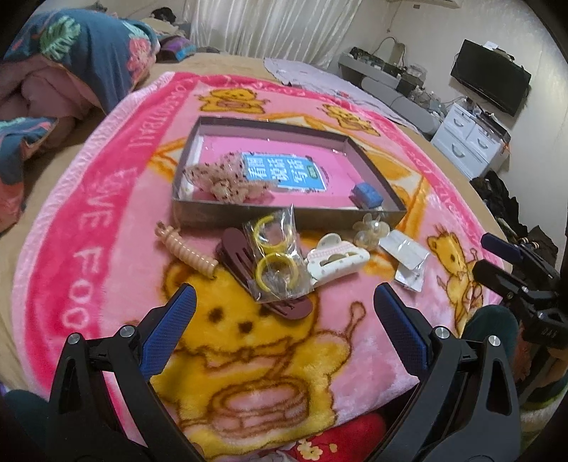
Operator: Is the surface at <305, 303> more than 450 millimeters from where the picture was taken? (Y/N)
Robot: N
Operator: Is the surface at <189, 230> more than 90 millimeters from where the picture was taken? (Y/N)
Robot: Y
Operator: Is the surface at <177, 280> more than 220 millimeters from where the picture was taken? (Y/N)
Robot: N
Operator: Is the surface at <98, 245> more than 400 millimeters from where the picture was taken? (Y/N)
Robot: N
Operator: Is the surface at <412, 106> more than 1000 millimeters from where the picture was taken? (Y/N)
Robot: Y
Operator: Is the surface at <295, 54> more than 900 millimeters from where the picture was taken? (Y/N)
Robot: Y
